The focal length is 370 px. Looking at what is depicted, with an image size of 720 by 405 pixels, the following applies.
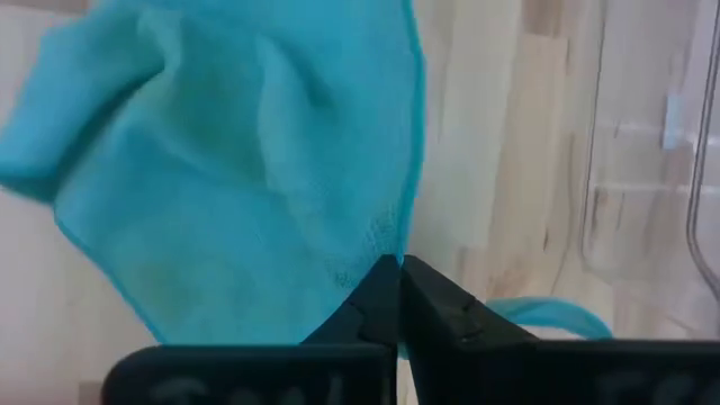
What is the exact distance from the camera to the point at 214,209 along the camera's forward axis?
20.9cm

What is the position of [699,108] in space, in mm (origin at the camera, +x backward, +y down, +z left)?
(-263, -70, -246)

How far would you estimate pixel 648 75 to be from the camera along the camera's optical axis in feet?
0.839

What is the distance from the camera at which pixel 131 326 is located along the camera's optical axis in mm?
230

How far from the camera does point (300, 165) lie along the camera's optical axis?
20.7 centimetres

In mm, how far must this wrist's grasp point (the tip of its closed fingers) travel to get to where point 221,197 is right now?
137

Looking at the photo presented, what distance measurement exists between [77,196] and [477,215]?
0.798 ft

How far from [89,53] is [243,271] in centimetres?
14.3

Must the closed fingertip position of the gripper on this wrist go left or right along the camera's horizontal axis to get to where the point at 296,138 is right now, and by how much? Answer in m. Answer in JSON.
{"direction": "left", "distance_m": 0.047}

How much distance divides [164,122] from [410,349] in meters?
0.180

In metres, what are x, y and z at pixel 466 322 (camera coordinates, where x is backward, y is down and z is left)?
(-0.065, 0.021, -0.019)

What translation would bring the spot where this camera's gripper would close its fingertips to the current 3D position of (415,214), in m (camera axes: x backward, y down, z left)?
(-0.136, -0.012, -0.026)

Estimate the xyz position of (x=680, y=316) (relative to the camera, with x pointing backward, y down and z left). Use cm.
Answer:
(-28.3, 8.8, -25.0)

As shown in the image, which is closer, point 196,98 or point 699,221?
point 196,98

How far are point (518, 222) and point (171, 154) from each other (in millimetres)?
226

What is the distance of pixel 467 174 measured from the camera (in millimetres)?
247

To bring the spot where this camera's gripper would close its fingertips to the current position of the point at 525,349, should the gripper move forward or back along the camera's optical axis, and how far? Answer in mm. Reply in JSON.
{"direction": "back", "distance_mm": 71}

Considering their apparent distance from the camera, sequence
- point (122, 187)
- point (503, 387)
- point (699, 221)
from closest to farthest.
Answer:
1. point (503, 387)
2. point (122, 187)
3. point (699, 221)

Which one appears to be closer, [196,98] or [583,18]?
[196,98]

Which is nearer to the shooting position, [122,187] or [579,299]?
[122,187]

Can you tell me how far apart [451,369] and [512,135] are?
0.722ft

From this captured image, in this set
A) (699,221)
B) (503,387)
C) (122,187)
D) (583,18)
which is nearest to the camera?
(503,387)

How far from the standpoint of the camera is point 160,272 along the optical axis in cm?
21.0

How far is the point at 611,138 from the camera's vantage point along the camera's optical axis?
0.846 feet

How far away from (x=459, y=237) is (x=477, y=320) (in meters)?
0.192

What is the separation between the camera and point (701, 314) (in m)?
0.285

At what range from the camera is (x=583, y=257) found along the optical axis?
26.6 centimetres
